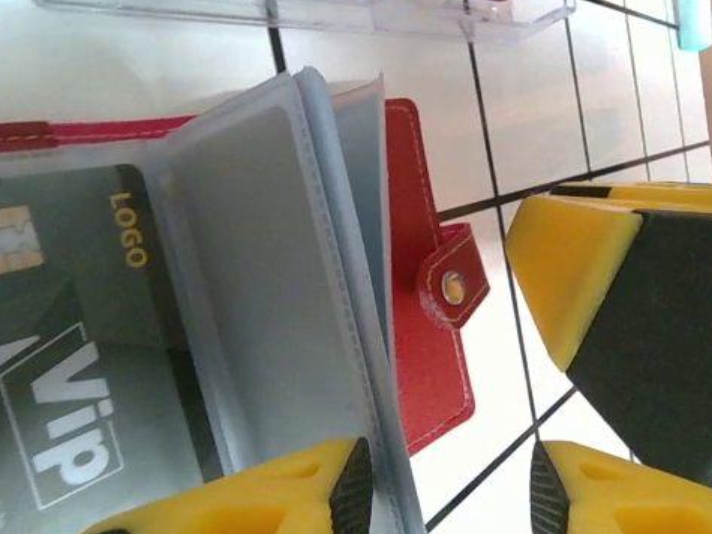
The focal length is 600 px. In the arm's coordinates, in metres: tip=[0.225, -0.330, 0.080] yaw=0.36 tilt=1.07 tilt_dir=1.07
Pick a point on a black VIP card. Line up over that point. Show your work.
Black VIP card: at (87, 423)
Going straight down, the gripper lands at: (391, 457)
Error right in the image: about -0.026 m
Error up in the image: about 0.004 m
Image right, in the arm's axes = (cos(yaw), sin(yaw)) = (cos(0.36), sin(0.36)) = (0.936, 0.352)
Image up, in the arm's axes = (-sin(yaw), cos(yaw)) = (-0.352, 0.936)
Move = error right * image right + error up * image up = -0.026 * (0.936, 0.352) + 0.004 * (-0.352, 0.936) = (-0.026, -0.005) m
Goal = tip + move = (0.225, -0.330) + (-0.026, -0.005) = (0.199, -0.335) m
Distance to move = sqrt((-0.026)^2 + (-0.005)^2) = 0.026 m
Lined up before moving (within 0.02 m)? 0.026 >= 0.02, so no
